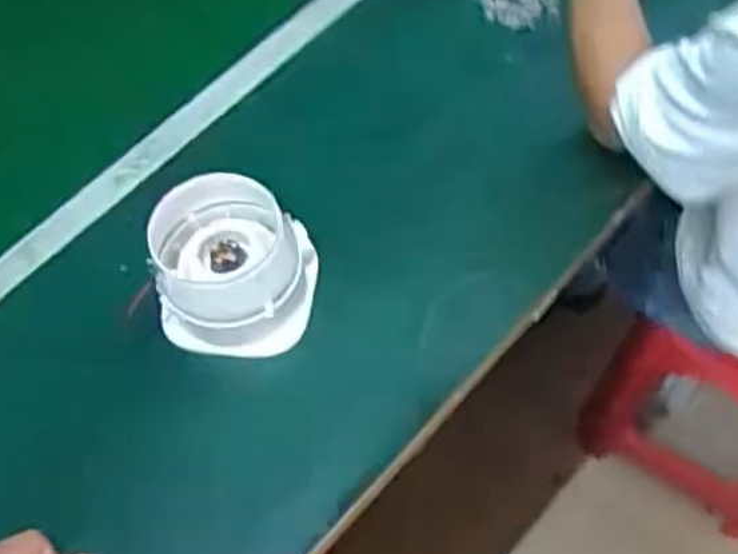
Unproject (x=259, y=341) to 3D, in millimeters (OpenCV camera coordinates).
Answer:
(-95, 57, 752)

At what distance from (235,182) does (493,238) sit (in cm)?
31.8

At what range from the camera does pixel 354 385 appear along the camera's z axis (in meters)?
1.00

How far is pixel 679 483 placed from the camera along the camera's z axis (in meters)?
1.36

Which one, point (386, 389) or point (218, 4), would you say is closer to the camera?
point (386, 389)

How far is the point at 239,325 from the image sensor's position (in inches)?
29.20

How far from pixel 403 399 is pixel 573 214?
0.943 feet

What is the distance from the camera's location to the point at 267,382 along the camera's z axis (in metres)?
1.01

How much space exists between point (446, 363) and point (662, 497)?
62.5 centimetres

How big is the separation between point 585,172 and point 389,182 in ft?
0.70

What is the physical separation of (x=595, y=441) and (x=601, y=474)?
2.31 inches

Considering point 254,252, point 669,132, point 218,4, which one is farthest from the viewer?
point 218,4

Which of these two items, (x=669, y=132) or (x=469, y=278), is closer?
(x=669, y=132)

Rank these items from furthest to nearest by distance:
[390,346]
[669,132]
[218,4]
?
[218,4], [390,346], [669,132]

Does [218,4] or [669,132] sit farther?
[218,4]

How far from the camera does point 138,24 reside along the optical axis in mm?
1221

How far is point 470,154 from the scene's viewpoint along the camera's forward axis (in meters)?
0.94

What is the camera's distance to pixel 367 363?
0.99 m

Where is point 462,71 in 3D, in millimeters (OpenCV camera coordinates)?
(102, -220, 940)

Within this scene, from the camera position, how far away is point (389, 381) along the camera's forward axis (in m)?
0.99

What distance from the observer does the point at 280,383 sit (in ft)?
3.30

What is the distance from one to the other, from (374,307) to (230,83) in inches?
11.30

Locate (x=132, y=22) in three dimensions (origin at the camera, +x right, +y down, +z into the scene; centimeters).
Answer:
(-32.2, -34.6, 121.8)
